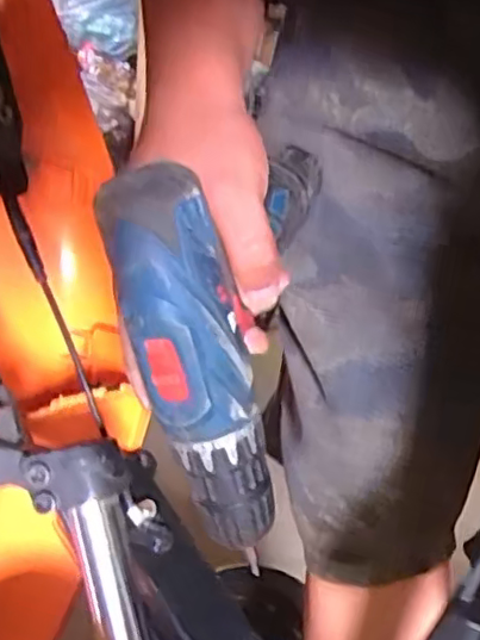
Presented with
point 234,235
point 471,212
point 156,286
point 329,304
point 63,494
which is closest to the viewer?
point 156,286

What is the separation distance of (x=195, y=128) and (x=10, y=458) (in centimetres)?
19.2

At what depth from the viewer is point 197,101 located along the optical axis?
1.160ft

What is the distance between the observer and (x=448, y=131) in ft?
1.293

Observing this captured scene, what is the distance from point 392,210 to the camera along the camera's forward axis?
0.437 meters

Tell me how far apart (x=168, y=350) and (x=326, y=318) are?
0.570 ft

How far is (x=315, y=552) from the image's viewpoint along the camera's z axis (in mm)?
495

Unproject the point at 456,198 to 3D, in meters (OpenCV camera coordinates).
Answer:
(0.126, -0.069, 0.412)

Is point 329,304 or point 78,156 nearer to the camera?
point 329,304

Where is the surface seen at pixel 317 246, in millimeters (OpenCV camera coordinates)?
(50, -45, 458)

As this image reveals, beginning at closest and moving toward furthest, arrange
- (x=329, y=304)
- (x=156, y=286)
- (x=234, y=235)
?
(x=156, y=286), (x=234, y=235), (x=329, y=304)

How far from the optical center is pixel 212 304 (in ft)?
1.009

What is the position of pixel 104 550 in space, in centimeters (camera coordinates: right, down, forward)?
(-7.1, 12.2, 37.5)

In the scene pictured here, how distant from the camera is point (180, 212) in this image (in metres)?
0.294

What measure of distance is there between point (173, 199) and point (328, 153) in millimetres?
186

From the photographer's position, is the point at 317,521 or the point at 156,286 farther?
the point at 317,521

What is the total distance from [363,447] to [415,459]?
0.040m

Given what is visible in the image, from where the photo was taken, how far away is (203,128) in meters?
0.344

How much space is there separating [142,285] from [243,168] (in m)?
0.078

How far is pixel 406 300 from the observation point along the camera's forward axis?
1.422ft

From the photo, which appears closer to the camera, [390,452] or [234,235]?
[234,235]

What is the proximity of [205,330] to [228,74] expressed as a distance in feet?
0.450

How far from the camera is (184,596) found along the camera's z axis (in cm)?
41.7
